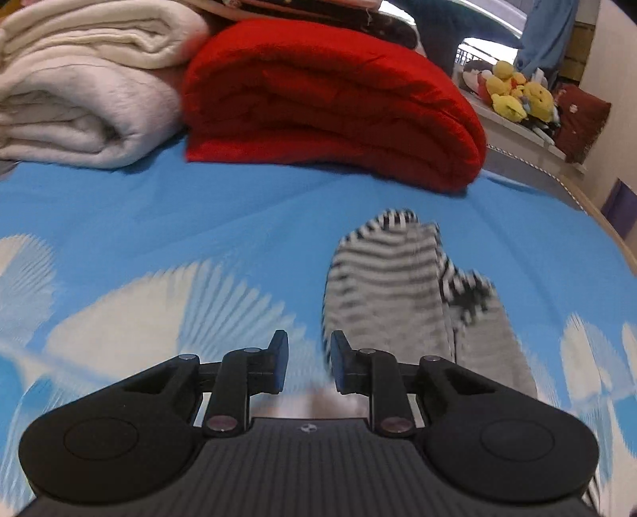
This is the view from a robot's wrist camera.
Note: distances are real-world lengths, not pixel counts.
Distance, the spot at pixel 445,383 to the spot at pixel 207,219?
13.6 inches.

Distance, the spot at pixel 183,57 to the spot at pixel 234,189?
10.4 inches.

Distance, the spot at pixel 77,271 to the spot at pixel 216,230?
7.2 inches.

